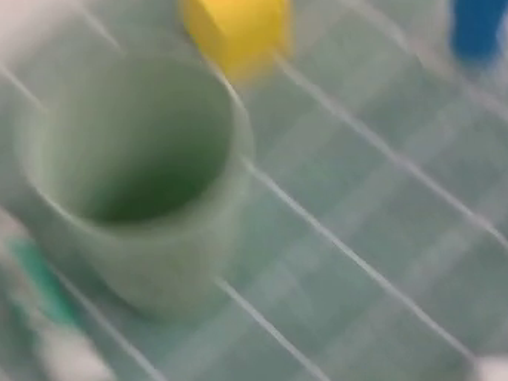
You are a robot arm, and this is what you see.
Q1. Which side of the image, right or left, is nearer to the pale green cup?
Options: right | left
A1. left

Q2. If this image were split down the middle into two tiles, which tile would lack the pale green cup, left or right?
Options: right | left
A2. right

